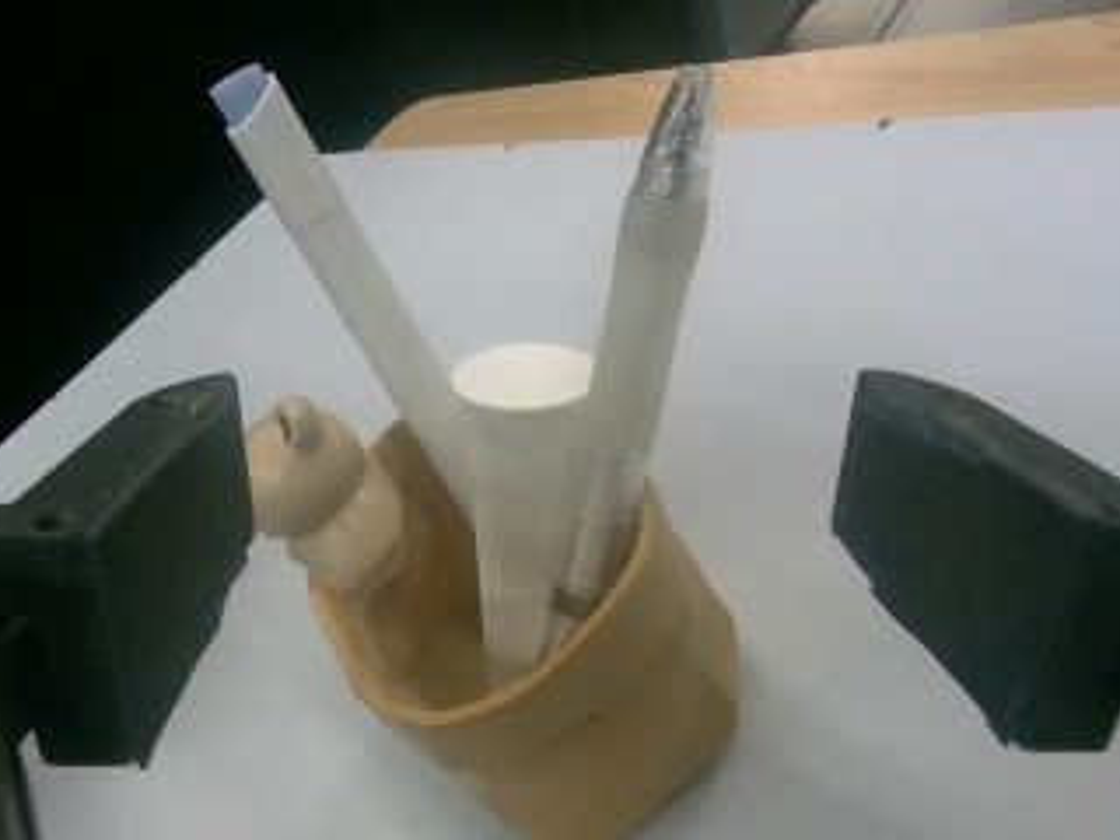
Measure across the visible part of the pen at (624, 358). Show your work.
Physical span ≈ 1.1 cm
Edge pixels: (598, 353), (670, 367)
Span in the image = sqrt((670 - 598)^2 + (367 - 353)^2) = 73 px
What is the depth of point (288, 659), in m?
0.242
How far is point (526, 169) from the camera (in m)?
0.399
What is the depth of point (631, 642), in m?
0.122
